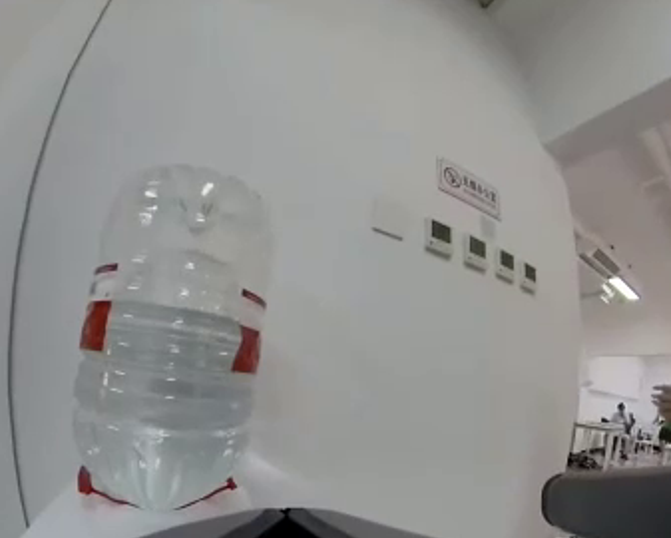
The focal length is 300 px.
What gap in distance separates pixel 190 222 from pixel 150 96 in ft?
1.69

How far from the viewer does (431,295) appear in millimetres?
788

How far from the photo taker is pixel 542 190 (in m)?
1.22

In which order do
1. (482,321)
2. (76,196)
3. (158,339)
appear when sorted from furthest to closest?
1. (482,321)
2. (76,196)
3. (158,339)

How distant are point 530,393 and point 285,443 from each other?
2.785 ft

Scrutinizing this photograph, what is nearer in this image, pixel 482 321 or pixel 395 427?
pixel 395 427

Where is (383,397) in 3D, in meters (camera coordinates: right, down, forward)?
(0.118, 0.291, 0.654)

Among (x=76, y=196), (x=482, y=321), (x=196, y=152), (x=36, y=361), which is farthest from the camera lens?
(x=482, y=321)

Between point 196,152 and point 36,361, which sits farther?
point 196,152

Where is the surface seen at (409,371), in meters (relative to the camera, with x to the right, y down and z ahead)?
(0.185, 0.241, 0.701)

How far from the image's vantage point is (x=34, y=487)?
29.0 cm

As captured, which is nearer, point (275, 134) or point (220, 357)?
point (220, 357)

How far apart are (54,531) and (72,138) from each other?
743 millimetres

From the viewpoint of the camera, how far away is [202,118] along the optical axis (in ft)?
2.16

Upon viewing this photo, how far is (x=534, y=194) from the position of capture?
1170 mm

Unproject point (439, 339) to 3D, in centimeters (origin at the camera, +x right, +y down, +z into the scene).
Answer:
(27.3, 17.4, 76.4)

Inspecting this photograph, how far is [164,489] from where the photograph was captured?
250mm

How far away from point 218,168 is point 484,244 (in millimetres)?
779

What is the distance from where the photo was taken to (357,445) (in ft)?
1.95

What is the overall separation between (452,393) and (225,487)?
2.048 feet

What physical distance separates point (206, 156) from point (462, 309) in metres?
0.75

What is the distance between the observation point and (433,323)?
0.77 meters

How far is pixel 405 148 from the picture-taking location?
0.89 m
